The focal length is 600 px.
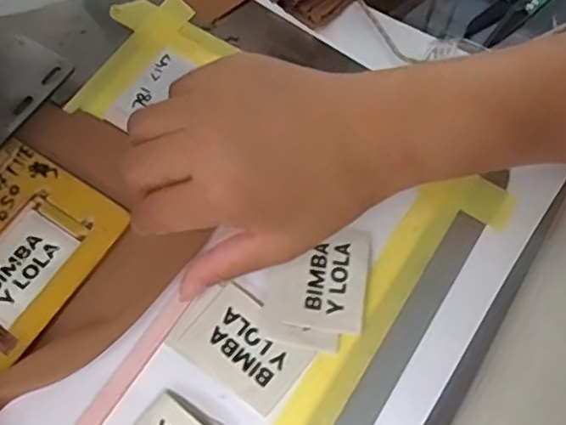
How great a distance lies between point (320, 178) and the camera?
0.26 metres

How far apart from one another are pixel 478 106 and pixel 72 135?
234 millimetres

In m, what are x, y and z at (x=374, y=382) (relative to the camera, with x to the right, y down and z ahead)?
(0.046, 0.084, 0.301)

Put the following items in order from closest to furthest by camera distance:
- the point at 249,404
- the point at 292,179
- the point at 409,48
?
the point at 292,179
the point at 249,404
the point at 409,48

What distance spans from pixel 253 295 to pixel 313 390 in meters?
0.06

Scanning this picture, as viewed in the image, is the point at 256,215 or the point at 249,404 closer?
the point at 256,215

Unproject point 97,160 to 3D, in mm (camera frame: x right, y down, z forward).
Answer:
(-109, -31, 355)

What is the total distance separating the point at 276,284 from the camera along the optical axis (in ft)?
1.04

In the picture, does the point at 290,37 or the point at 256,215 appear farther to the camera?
the point at 290,37

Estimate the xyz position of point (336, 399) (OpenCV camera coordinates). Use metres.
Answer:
(0.026, 0.091, 0.295)

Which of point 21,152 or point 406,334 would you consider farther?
point 21,152

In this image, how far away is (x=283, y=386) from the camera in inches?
11.65

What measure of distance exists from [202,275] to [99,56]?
0.590 ft

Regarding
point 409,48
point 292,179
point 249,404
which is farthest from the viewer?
point 409,48

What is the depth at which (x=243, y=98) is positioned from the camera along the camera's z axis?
260mm

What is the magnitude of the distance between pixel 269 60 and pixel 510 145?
116 mm

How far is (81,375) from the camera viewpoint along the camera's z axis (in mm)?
305

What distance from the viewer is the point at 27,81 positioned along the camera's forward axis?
0.36 metres

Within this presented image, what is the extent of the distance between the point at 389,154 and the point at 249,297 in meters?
0.11

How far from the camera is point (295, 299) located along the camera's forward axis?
311mm

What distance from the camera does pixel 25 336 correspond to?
30.9 centimetres

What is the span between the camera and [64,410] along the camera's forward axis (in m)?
0.30

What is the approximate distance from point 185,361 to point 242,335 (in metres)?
0.03
